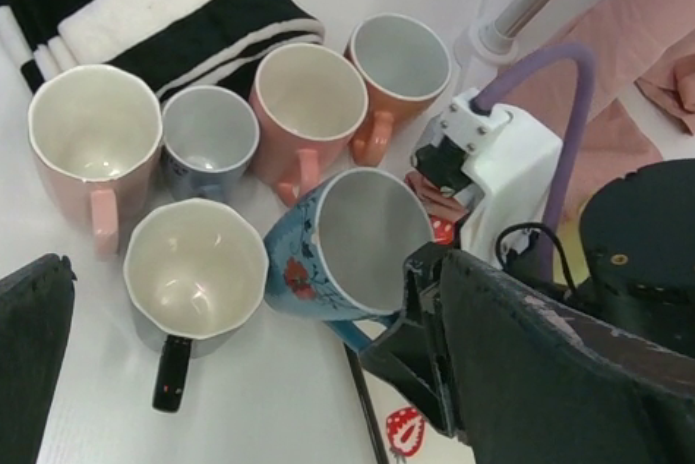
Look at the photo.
Along the image's vertical axis, the blue mug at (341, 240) is displaced from the black handle in this direction: up.
In this photo, the way the black handle must go, left or right, to reach the blue mug is right.
